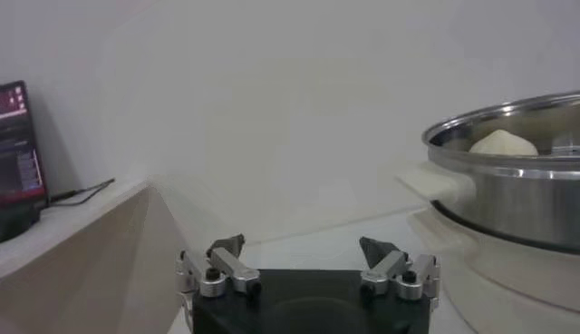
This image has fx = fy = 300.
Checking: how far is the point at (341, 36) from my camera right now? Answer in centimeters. 55.3 cm
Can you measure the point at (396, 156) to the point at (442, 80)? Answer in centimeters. 16.7 cm
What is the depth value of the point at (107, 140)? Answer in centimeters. 62.6 cm
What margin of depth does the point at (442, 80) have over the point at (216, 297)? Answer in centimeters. 42.2 cm
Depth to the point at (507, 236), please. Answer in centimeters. 24.5 cm
